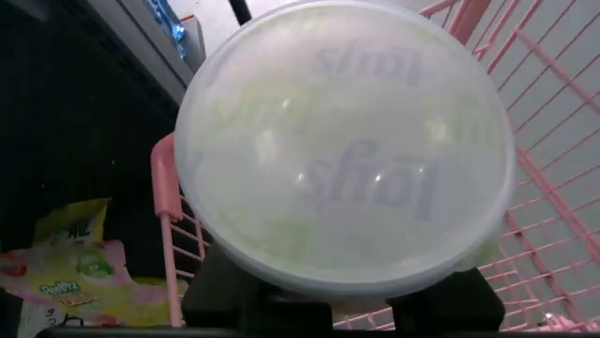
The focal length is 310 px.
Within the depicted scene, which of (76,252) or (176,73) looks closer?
(76,252)

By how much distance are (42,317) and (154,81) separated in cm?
37.4

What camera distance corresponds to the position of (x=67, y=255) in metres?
0.289

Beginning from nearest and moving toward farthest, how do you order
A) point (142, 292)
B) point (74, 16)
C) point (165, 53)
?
point (74, 16) < point (142, 292) < point (165, 53)

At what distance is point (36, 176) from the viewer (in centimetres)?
44.1

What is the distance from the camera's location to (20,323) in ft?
1.446

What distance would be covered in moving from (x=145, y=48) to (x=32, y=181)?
28.5 cm

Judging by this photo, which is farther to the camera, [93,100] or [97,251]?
[93,100]

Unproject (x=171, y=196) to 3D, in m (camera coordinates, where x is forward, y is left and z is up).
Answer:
(0.270, 0.111, -0.024)

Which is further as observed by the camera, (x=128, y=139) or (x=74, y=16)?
(x=128, y=139)

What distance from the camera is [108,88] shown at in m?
0.347

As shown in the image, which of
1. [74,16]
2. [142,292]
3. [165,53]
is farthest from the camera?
[165,53]

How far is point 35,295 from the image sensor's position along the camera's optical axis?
32.3 centimetres

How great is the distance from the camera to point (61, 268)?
29.7cm

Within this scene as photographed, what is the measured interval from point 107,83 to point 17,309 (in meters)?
0.399

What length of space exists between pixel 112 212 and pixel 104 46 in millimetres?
316

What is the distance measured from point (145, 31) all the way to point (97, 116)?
0.121 metres

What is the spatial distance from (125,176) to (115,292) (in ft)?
0.783

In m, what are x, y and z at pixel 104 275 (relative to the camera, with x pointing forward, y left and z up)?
(0.288, 0.181, -0.099)

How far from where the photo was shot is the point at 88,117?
38.0 cm

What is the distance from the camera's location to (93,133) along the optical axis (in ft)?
1.323

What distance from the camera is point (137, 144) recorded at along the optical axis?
1.438 ft

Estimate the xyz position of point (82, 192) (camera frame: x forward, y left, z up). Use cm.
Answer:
(50.1, 35.2, -3.6)
